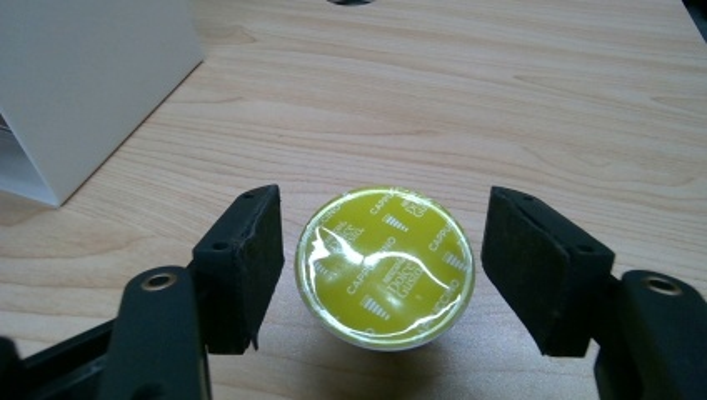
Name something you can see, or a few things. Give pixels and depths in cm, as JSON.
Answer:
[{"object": "round yellow foil-lidded coffee capsule", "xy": [384, 265], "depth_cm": 9.1}]

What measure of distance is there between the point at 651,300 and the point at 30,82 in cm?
20.5

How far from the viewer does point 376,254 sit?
0.092 metres

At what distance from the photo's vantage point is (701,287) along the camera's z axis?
0.462ft

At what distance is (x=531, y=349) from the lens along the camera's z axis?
0.127m

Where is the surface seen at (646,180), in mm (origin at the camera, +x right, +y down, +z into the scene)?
(141, -9, 173)

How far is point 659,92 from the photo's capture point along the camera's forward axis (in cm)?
21.3

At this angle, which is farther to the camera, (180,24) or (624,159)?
(180,24)

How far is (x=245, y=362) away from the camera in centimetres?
12.5

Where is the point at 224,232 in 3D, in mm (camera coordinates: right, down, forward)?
(-27, 7, 76)

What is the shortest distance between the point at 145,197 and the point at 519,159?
182mm

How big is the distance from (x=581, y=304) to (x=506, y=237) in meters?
0.023

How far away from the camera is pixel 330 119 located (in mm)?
200

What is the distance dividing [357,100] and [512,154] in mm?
89

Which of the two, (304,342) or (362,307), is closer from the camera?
(362,307)

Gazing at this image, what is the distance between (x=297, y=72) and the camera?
0.227m

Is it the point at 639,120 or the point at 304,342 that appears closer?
the point at 304,342

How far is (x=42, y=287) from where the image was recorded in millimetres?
142
